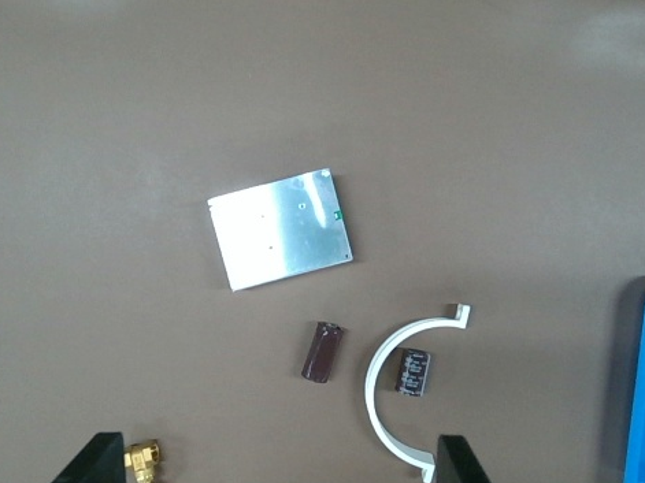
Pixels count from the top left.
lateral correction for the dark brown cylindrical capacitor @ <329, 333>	right
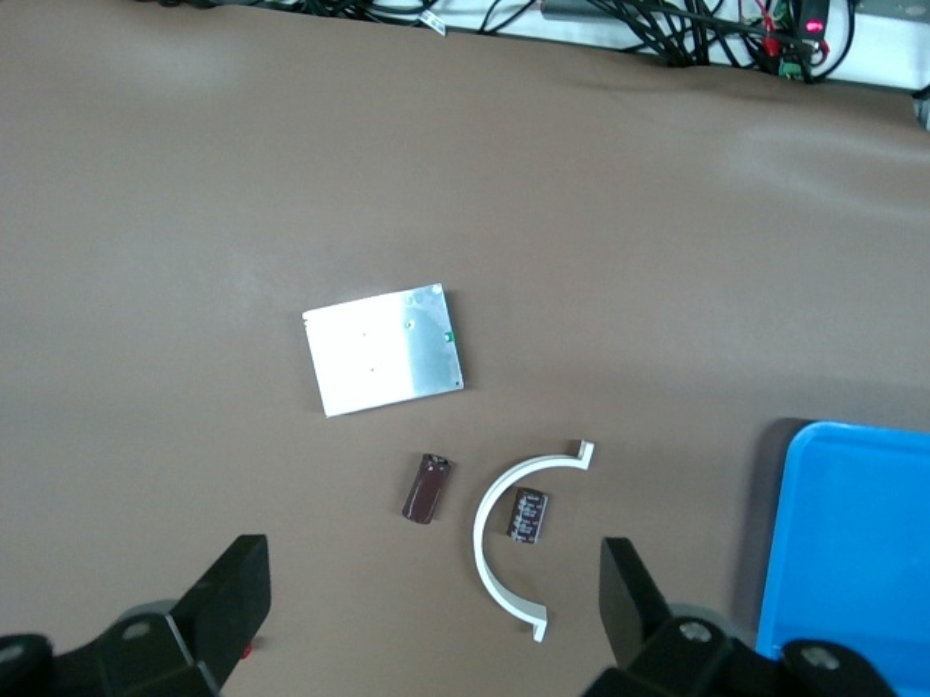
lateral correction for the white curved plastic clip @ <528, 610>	right
